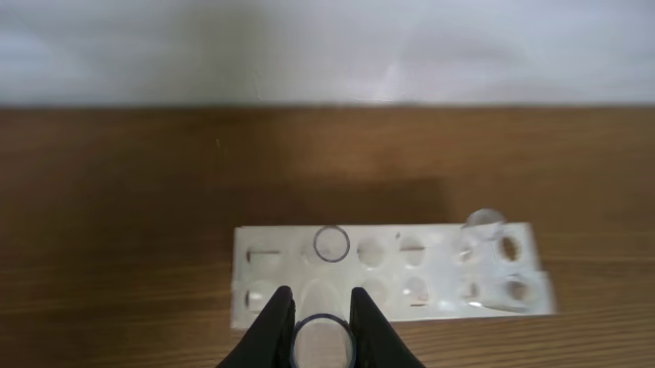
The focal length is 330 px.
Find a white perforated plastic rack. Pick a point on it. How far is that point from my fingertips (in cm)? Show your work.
Where the fingertips would meet: pixel (321, 307), depth ≈ 9.6 cm
White perforated plastic rack: pixel (437, 271), depth ≈ 18.9 cm
Ahead = object depth - fingertip depth = 18.9 - 9.6 = 9.3 cm
Right of the fingertips ≈ 6.7 cm
Down from the fingertips ≈ 1.4 cm
Straight-line distance = sqrt(ahead^2 + right^2 + down^2) = sqrt(9.3^2 + 6.7^2 + 1.4^2) = 11.5 cm
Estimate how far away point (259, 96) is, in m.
0.308
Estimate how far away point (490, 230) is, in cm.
19.8
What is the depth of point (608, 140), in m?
0.348
